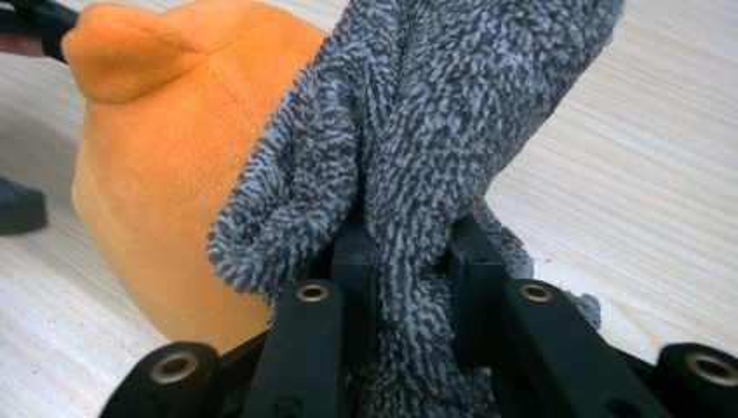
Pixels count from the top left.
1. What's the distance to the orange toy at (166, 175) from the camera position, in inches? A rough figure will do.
5 inches
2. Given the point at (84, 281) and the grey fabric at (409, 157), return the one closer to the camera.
The grey fabric at (409, 157)
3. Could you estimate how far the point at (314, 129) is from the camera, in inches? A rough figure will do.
3 inches
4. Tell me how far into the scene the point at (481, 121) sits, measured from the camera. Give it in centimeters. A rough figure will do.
8 centimeters
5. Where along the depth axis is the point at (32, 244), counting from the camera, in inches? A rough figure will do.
7 inches
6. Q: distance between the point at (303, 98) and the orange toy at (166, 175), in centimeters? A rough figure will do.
5 centimeters
